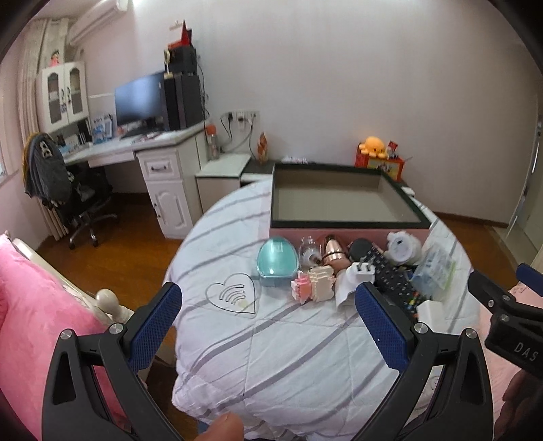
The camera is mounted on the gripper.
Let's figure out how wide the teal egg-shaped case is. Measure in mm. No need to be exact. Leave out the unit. 54
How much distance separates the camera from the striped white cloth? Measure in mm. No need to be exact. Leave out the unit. 199
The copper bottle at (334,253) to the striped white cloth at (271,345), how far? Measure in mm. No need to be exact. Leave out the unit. 144
